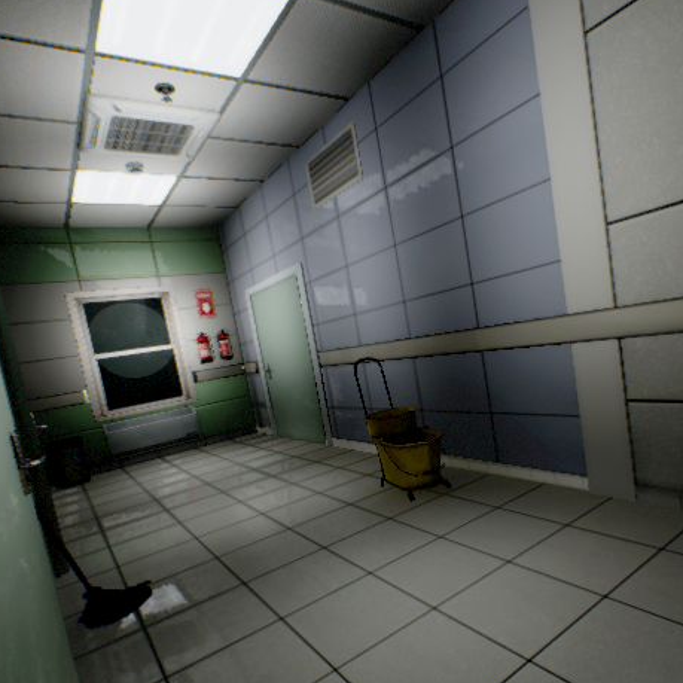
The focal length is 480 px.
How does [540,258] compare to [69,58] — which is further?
[69,58]

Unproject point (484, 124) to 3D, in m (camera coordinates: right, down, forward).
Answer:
(0.96, -1.43, 3.23)

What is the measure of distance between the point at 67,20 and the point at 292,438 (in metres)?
4.89

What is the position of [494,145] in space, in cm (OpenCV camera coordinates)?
(102, -128, 318)

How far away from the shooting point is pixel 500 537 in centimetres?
246

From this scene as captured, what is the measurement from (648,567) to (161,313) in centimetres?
703

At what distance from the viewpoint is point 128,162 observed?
5.14 metres

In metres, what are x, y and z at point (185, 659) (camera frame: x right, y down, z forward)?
(-0.65, 1.34, 1.95)

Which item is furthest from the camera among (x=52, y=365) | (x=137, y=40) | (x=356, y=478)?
(x=52, y=365)

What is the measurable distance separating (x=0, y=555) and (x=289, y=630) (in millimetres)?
1232

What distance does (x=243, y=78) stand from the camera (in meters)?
3.94

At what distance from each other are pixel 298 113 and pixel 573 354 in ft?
10.8

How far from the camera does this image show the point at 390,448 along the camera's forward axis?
337cm

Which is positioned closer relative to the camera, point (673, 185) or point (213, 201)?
point (673, 185)

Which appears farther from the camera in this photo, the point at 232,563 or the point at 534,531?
the point at 232,563

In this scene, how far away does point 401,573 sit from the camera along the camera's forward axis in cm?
229

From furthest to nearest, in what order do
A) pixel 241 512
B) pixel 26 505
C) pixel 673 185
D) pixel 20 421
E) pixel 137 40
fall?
pixel 241 512
pixel 137 40
pixel 20 421
pixel 673 185
pixel 26 505

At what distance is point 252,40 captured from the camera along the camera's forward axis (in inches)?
137

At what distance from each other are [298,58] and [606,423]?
333cm

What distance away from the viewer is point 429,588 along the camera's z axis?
210 cm

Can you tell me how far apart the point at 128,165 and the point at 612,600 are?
17.7 feet

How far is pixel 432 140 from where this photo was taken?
3661 millimetres

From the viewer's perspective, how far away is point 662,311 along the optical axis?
91.4 inches
